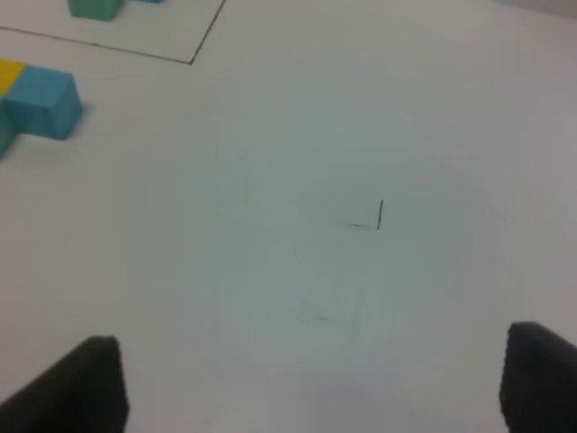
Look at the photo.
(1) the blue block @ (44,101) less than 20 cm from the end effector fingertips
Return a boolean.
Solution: false
